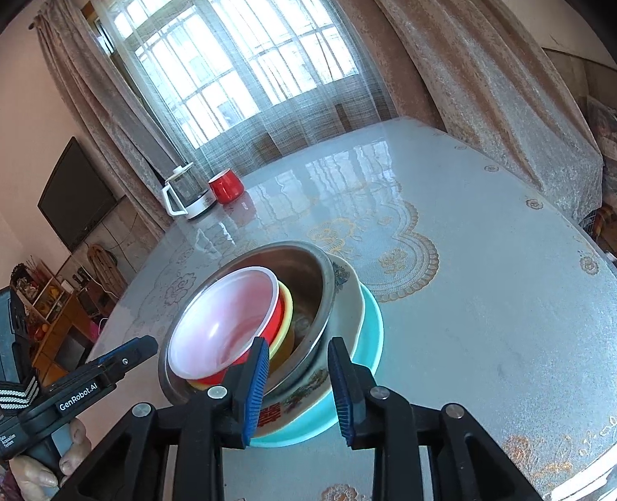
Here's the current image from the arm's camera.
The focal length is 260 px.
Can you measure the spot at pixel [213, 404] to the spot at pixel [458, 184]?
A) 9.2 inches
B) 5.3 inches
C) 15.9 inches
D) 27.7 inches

C) 15.9 inches

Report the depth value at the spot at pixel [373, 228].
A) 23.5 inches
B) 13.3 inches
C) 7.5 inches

B) 13.3 inches

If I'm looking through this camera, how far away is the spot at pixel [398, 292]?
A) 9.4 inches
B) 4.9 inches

A) 9.4 inches

